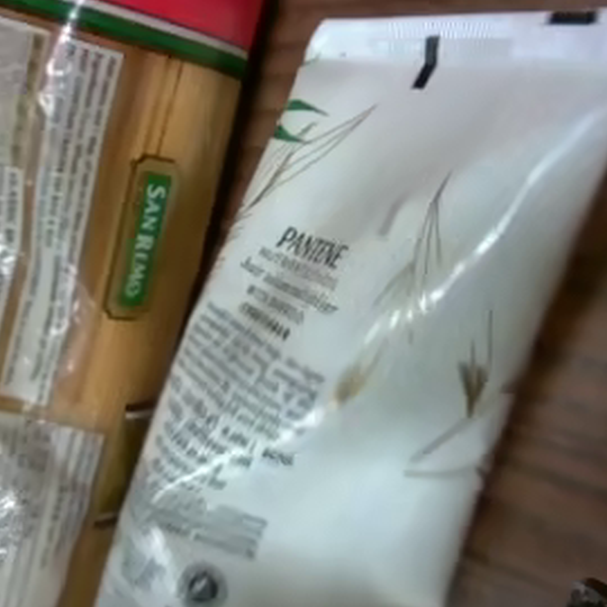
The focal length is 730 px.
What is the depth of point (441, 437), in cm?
11.5
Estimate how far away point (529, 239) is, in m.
0.11
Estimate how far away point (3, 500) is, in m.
0.16
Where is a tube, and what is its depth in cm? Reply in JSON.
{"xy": [390, 356], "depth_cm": 11.4}
